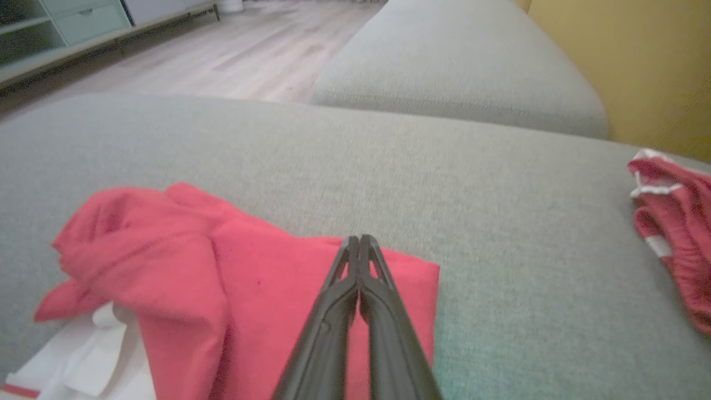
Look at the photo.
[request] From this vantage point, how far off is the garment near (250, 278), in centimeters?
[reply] I'd say 14.4 cm.
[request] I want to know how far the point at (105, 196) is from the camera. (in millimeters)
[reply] Looks like 158 mm.
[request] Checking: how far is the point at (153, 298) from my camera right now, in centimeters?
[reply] Estimated at 11.8 cm.
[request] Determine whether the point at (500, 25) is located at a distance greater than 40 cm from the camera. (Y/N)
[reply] Y.
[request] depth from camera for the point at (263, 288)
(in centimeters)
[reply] I'd estimate 14.0 cm.
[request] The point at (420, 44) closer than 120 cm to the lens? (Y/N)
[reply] Y.
